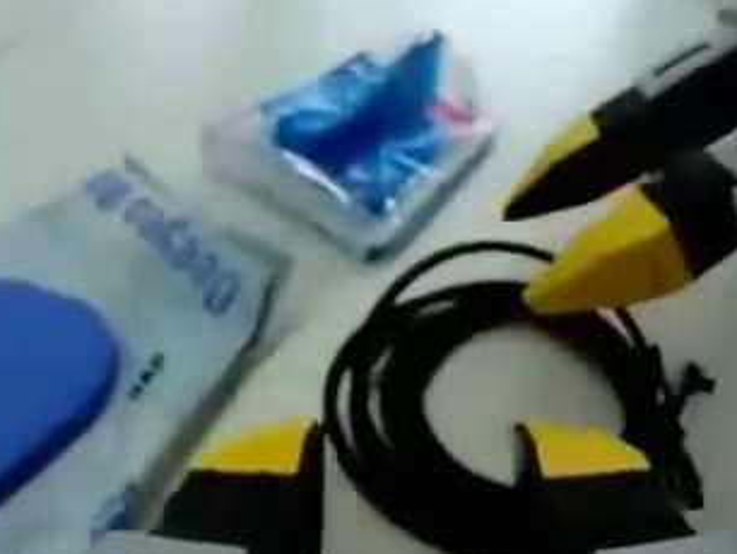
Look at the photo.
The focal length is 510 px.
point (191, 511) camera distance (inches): 2.9
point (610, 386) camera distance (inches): 6.7
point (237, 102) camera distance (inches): 10.6
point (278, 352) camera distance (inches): 6.6
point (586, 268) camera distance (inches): 4.6
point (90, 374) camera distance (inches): 5.5
